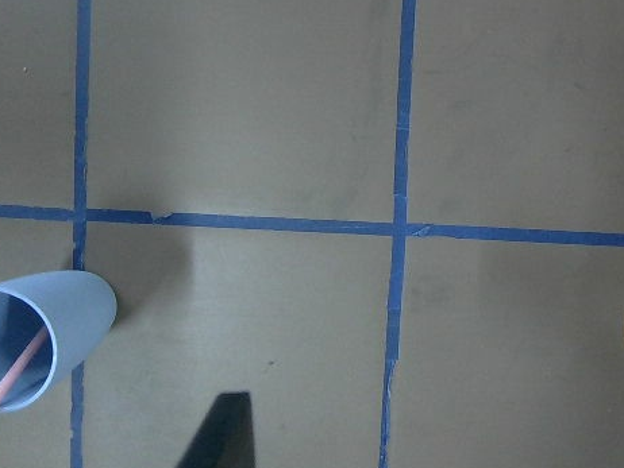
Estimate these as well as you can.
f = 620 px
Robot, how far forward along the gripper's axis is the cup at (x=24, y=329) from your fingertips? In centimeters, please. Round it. About 29cm.
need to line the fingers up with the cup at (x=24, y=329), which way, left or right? My answer: left.
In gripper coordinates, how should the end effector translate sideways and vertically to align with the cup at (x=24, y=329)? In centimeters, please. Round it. You'd move 28cm to the left and 8cm down.
